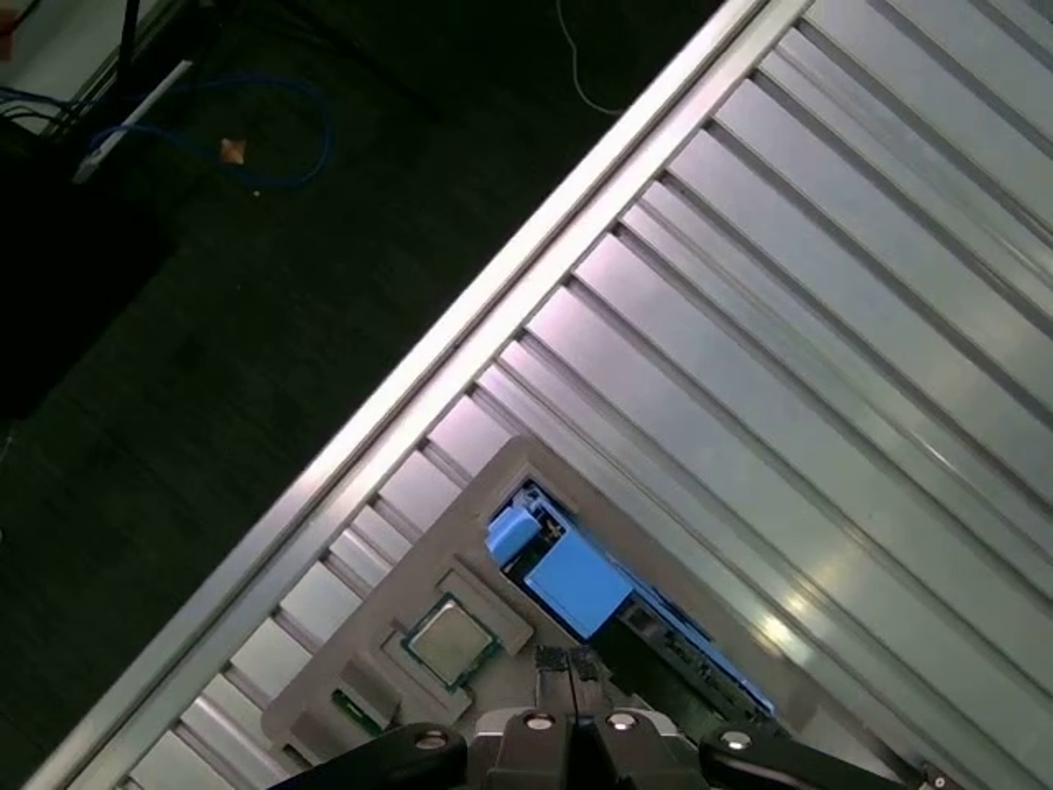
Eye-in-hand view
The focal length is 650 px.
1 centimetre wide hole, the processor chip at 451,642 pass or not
no
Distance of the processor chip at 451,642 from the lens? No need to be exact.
0.33 metres
